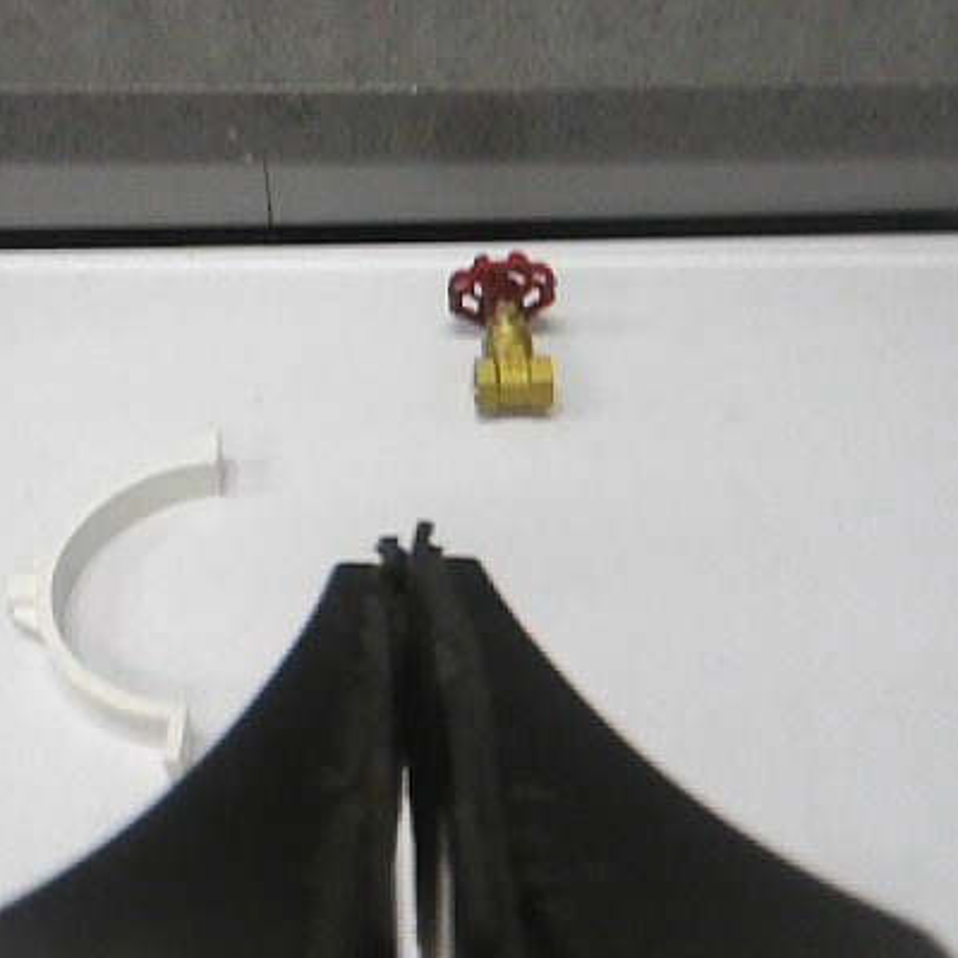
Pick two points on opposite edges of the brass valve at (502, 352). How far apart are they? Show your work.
True span ≈ 7.1 cm
Opposite edges: (502, 262), (502, 413)
Span in the image = 413 - 262 = 151 px
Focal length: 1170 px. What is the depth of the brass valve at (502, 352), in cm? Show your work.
Depth = focal length * true span / span in the image = 1170 * 7.1 / 151 = 55.0 cm
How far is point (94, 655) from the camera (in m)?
0.435
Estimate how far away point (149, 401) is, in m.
0.533
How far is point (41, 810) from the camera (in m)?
0.391
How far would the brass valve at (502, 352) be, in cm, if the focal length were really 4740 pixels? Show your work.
Depth = focal length * true span / span in the image = 4740 * 7.1 / 151 = 222.9 cm
